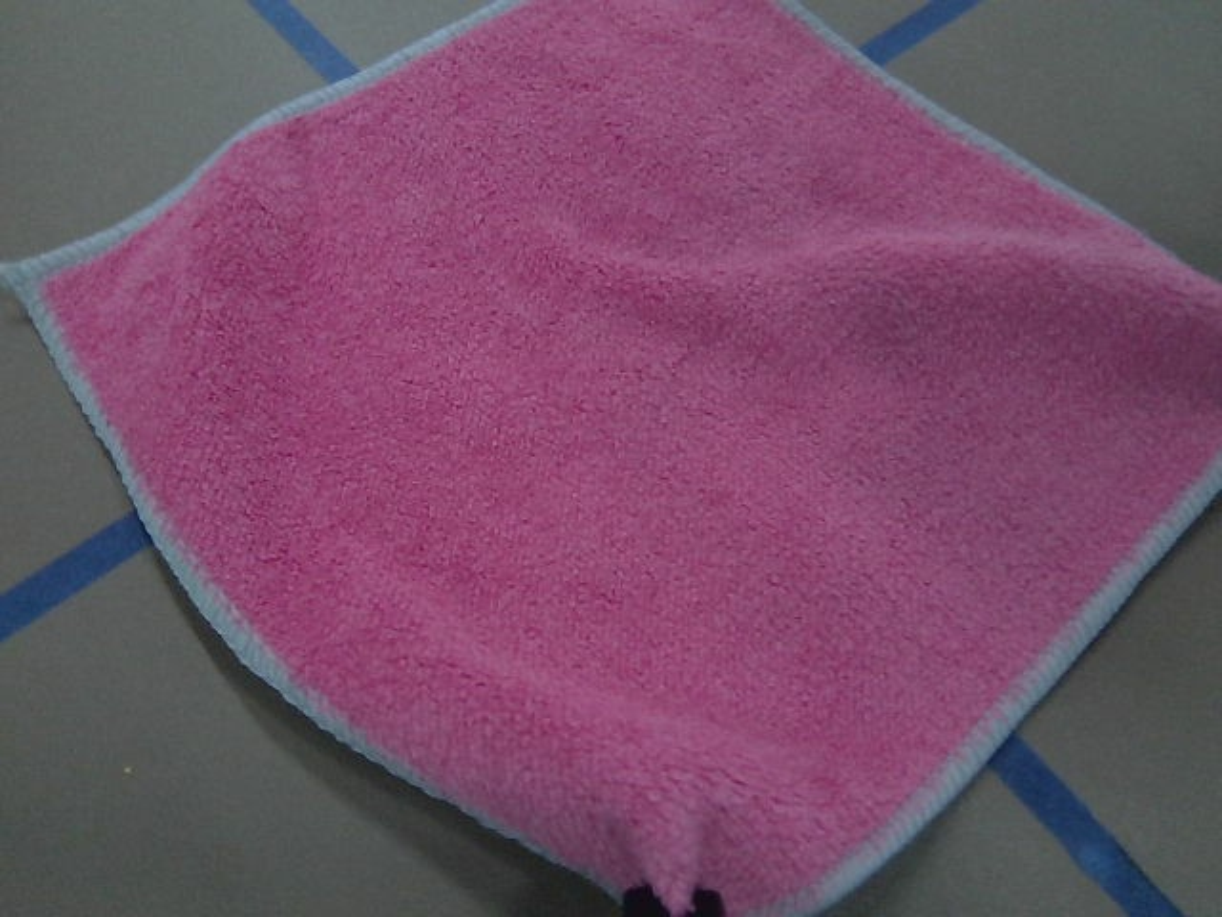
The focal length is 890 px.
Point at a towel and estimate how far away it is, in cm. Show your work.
Pixel: (652, 428)
Edges: (229, 143), (1045, 689)
Apparent size = sqrt((1045 - 229)^2 + (689 - 143)^2) = 982 px
True size ≈ 25.6 cm
Depth = focal length * true size / apparent size = 890 * 25.6 / 982 = 23.2 cm
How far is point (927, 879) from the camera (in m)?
0.178
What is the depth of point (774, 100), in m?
0.265
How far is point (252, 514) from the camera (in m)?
0.203
